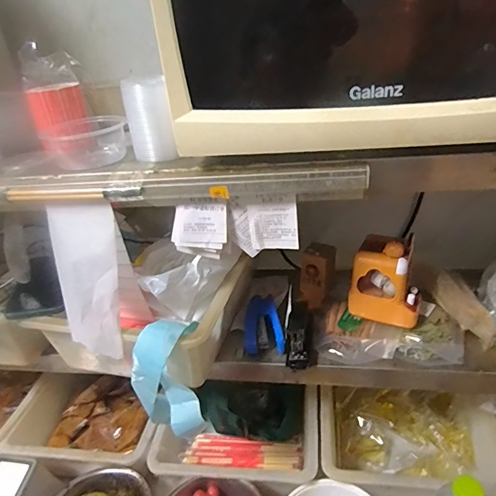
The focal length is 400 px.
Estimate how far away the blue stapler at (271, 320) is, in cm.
62.1
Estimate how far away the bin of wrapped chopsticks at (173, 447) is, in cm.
74.2
